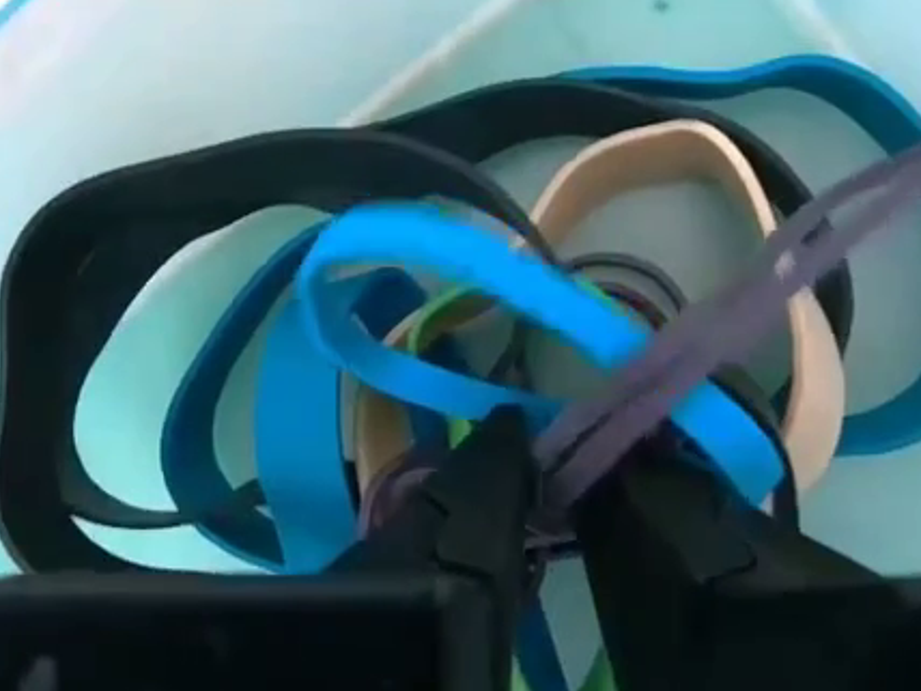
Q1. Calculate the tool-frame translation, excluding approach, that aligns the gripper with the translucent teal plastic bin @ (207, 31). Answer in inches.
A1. 2.6 in to the left; 2.3 in up

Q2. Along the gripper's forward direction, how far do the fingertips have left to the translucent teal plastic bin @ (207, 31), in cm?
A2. 5.8 cm

